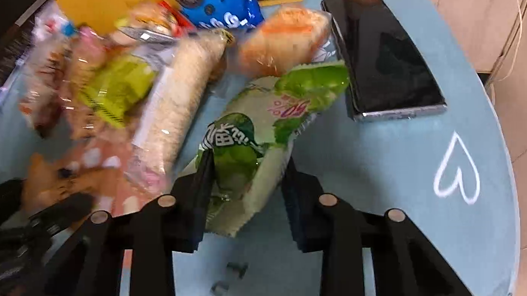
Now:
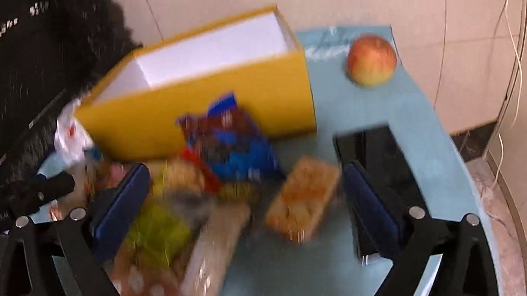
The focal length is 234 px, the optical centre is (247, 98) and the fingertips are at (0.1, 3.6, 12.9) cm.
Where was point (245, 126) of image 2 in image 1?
out of view
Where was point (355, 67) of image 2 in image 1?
out of view
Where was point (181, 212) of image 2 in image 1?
[144, 55]
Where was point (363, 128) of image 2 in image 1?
out of view
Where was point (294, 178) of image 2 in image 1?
[277, 17]
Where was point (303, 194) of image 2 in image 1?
[286, 30]
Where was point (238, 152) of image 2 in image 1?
out of view
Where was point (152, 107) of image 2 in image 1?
out of view
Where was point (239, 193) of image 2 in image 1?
[213, 32]
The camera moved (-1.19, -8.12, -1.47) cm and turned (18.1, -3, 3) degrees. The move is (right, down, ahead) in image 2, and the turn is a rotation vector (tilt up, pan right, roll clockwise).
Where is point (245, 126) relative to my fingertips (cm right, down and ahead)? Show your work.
Match in image 1: out of view, so can't triangulate
Estimated depth ≈ 20.2 cm
Right of the camera = (x - centre x) · depth / focal length = (245 - 247) · 20.2 / 234 = -0.2 cm
Down from the camera = (y - centre y) · depth / focal length = (126 - 98) · 20.2 / 234 = 2.4 cm
From the fingertips = (right, down, depth) - fingertips = (-0.2, 2.4, 20.2) - (0.1, 3.6, 12.9) = (-0.3, -1.2, 7.3) cm
Would the fingertips close on that exact spot? no
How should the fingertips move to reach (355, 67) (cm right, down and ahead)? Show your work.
Match in image 1: out of view, so can't triangulate
Estimated depth ≈ 30.8 cm
Right of the camera ≈ 15.5 cm
Down from the camera ≈ -4.4 cm
From the fingertips = (right, down, depth) - fingertips = (15.5, -4.4, 30.8) - (0.1, 3.6, 12.9) = (15.4, -8.0, 17.9) cm
Would the fingertips close on that exact spot? no
